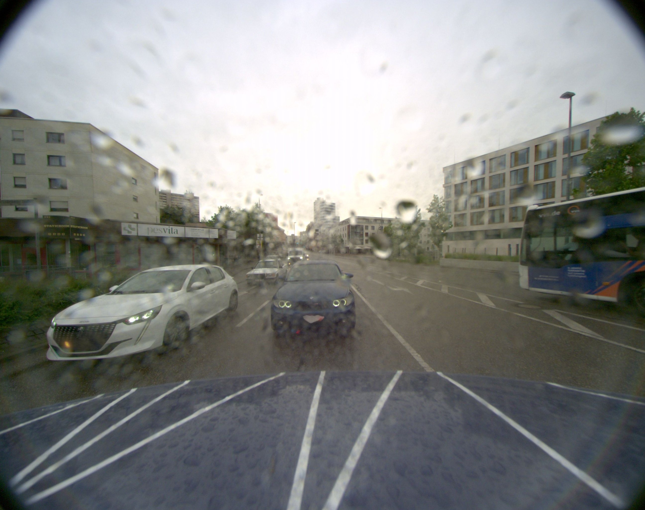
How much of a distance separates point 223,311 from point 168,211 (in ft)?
212

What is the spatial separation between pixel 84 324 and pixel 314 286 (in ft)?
12.8

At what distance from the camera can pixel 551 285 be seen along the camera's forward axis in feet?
20.8

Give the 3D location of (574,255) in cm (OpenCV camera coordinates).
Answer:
(673, -6, 607)

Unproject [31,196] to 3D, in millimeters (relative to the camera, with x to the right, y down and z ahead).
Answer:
(-34635, -7219, 26883)

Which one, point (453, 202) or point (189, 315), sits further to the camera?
point (453, 202)

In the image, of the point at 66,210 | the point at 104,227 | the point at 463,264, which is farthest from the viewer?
the point at 66,210

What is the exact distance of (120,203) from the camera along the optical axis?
32.6 m

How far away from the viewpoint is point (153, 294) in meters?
4.42

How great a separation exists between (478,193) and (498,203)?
4.21 m

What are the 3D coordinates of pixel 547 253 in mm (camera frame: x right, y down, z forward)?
(6369, -112, 6446)

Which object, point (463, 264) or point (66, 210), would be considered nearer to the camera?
point (463, 264)

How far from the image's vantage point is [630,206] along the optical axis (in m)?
4.92

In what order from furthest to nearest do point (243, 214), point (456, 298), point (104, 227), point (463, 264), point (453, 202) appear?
point (453, 202)
point (243, 214)
point (463, 264)
point (104, 227)
point (456, 298)

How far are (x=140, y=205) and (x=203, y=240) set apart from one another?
25532 millimetres

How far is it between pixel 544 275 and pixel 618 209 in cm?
214

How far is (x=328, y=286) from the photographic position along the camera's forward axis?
541 cm

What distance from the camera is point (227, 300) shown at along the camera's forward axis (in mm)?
6066

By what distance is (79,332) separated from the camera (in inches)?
126

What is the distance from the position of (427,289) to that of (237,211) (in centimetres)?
4706

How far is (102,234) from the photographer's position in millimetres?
14263

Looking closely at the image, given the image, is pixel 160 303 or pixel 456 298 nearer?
pixel 160 303

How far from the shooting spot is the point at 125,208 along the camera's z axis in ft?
110
